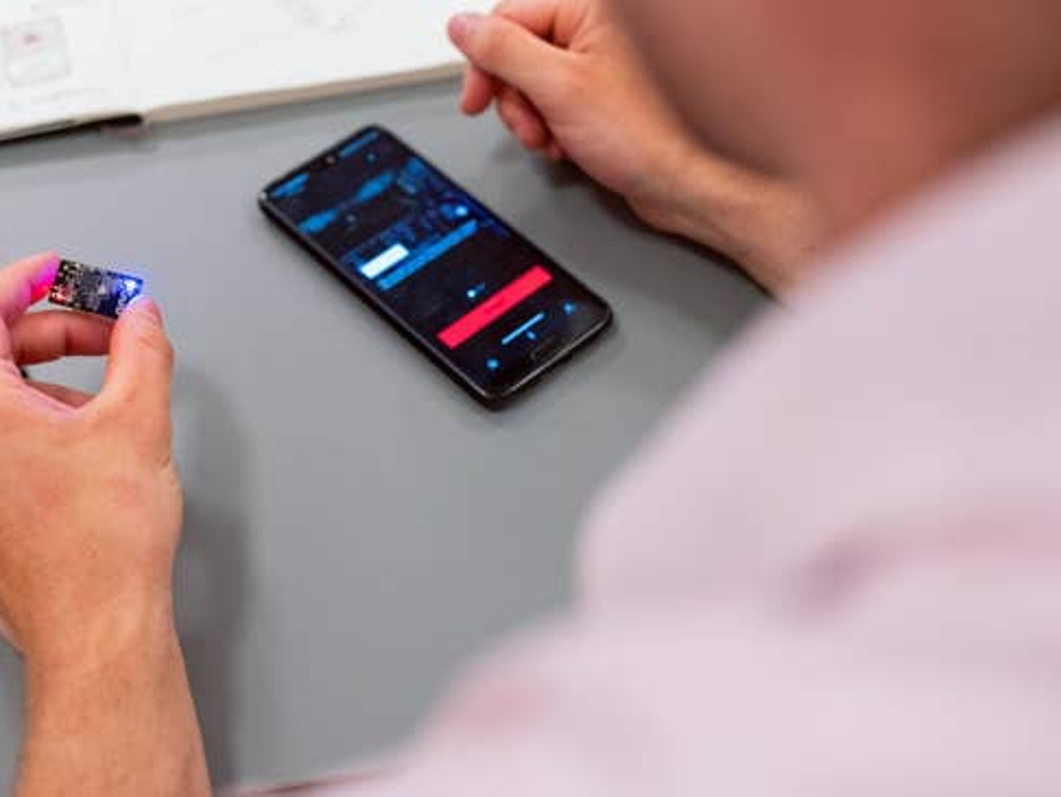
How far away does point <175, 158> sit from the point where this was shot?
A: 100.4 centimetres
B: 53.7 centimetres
A
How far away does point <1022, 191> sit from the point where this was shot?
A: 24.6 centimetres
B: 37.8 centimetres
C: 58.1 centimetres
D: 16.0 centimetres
C
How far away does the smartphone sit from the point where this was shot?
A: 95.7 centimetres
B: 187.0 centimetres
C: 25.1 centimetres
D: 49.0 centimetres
A
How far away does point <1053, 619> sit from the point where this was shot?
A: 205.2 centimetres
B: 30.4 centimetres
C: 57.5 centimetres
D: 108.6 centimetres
C
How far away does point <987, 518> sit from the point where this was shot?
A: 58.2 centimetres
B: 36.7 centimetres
A
